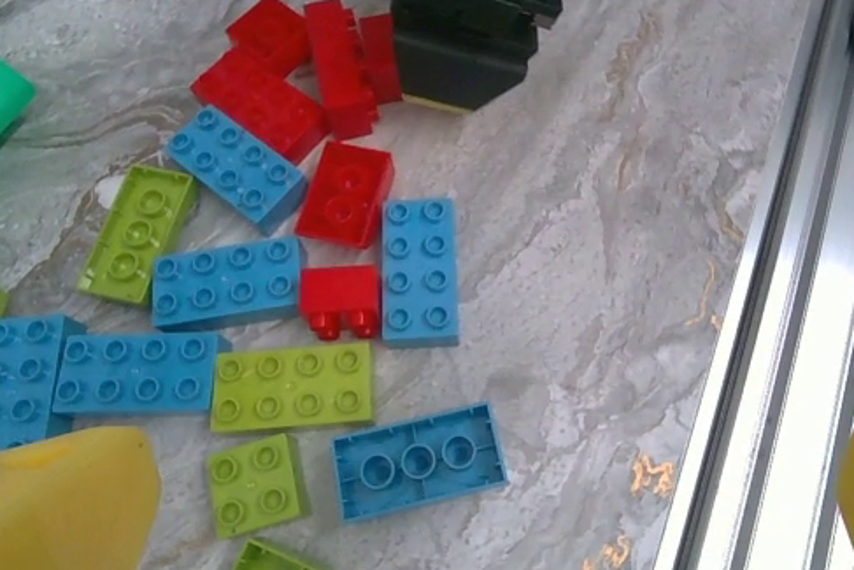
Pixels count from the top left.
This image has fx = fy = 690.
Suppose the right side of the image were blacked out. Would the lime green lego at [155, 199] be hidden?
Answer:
no
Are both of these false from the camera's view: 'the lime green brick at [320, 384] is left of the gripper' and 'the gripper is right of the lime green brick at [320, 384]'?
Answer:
no
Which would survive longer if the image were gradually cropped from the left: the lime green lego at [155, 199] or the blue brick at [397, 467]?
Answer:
the blue brick
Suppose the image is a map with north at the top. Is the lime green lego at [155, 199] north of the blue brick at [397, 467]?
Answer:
yes
